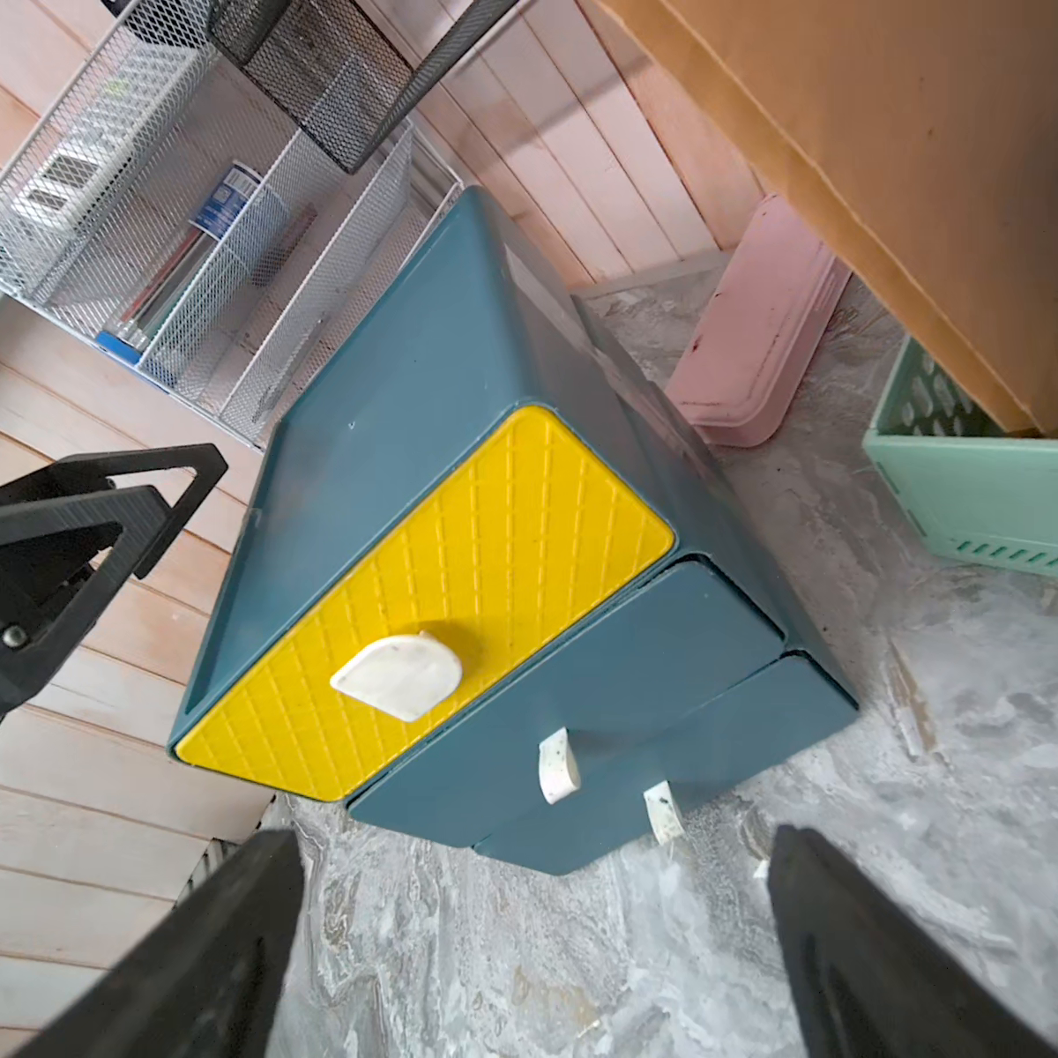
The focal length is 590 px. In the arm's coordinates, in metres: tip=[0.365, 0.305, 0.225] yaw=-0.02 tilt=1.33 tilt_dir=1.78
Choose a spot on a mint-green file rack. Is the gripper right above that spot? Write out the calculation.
Mint-green file rack: at (1056, 494)
Where the gripper would land: (952, 1011)
Error right in the image ≈ 0.104 m
Error up in the image ≈ 0.115 m
Image right, in the arm's axes = (cos(yaw), sin(yaw)) = (cos(-0.02), sin(-0.02)) = (1.000, -0.020)
Image up, in the arm's axes = (-sin(yaw), cos(yaw)) = (0.020, 1.000)
Move = error right × image right + error up × image up = 0.104 × (1.000, -0.020) + 0.115 × (0.020, 1.000) = (0.106, 0.113) m
New position = tip + move = (0.365, 0.305) + (0.106, 0.113) = (0.471, 0.418) m
Distance to move = √(0.106² + 0.113²) = 0.155 m
Lined up (within 0.02 m)? 0.155 ≥ 0.02, so no
